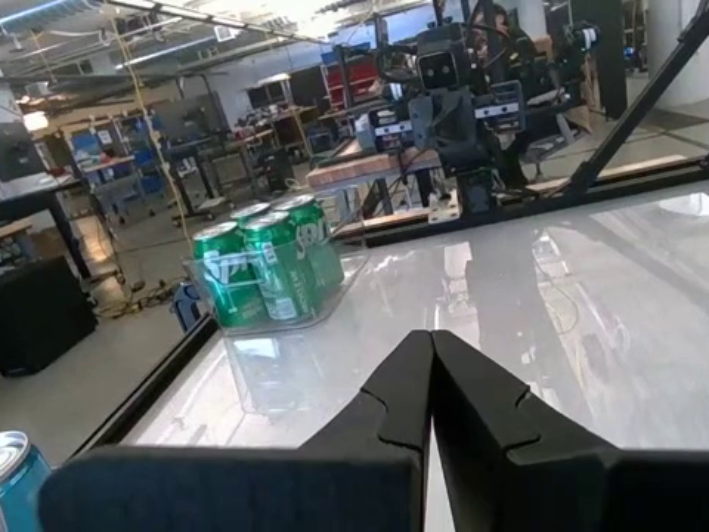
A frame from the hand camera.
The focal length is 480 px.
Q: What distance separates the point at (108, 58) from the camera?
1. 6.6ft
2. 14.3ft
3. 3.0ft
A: 2
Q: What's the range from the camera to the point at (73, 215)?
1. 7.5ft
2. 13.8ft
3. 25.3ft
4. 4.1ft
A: 2
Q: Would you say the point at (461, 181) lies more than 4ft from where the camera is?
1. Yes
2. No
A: 2
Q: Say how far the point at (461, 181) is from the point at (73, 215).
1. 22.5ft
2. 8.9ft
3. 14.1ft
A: 3
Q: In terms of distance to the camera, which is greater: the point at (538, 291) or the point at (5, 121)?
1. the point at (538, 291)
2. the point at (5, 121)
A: 2
